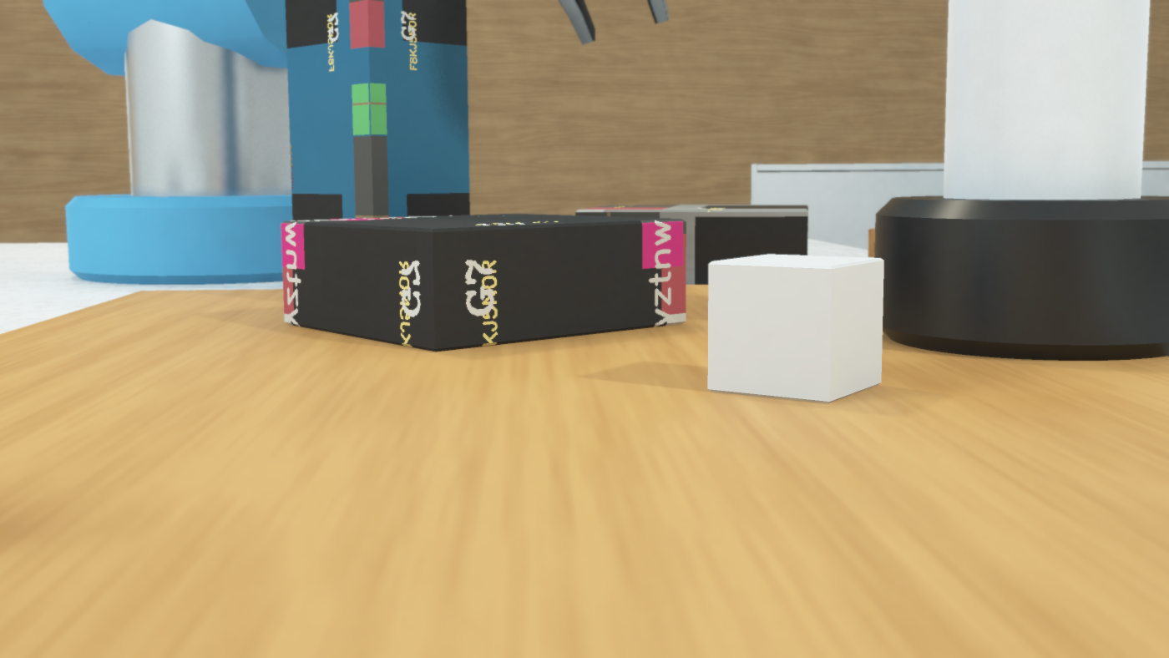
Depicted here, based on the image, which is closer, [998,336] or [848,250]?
[998,336]

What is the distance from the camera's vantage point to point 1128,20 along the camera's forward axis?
28.6 centimetres

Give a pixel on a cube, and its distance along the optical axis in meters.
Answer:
[795, 326], 0.232 meters

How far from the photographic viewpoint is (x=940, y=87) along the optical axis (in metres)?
3.088

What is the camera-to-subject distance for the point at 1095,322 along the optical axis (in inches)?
10.84

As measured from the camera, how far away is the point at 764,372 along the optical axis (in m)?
0.236

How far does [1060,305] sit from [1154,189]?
1027 millimetres

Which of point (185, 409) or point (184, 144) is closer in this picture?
point (185, 409)

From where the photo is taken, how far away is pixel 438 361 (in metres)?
0.285

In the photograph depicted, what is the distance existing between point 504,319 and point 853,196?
1069 millimetres

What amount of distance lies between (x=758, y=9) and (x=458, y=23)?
263.3cm

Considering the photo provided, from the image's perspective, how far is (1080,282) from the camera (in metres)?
0.275

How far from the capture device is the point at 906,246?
0.976ft

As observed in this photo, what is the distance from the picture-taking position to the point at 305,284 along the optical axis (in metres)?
0.346

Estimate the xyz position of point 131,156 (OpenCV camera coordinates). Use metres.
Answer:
(-0.196, -0.075, 0.551)

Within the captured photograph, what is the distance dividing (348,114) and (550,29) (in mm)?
2456

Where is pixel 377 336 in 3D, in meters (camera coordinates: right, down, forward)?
(-0.052, 0.002, 0.319)
